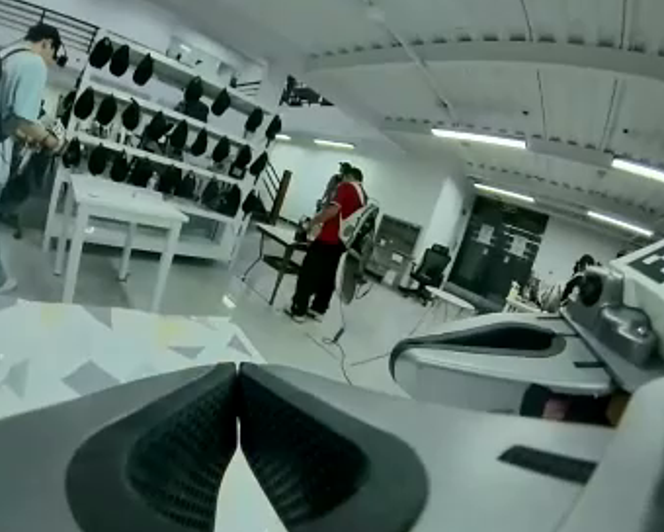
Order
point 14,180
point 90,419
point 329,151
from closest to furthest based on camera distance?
point 90,419 → point 14,180 → point 329,151

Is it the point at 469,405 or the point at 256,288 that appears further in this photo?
the point at 256,288

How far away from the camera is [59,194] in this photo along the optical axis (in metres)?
1.591

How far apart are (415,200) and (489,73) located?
9.201 feet

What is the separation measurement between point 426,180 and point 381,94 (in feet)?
6.154

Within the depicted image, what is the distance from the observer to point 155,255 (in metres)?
2.577

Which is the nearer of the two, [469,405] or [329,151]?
[469,405]

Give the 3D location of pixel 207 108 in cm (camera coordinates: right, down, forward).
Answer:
(-108.5, -146.3, 231.3)

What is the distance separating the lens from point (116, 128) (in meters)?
1.730

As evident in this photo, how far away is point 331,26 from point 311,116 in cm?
240.3

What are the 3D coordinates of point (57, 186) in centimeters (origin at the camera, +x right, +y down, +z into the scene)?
(-204.1, -55.5, 154.1)

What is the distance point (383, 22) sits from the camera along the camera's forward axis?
6.706 ft

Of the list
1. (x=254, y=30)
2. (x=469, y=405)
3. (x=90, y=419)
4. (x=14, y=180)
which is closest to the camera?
(x=90, y=419)

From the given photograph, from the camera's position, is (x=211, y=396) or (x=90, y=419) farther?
(x=211, y=396)

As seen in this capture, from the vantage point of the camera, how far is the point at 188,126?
216.1cm

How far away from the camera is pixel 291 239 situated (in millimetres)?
2815

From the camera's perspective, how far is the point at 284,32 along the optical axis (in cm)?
273.8

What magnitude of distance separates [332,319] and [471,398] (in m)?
3.092

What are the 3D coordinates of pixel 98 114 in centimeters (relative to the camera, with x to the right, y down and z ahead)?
(-169.5, -113.0, 155.2)

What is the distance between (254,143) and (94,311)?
108.06 inches

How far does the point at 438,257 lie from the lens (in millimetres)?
5251

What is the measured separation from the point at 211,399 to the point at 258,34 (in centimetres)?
382.7

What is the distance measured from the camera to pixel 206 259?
3206mm
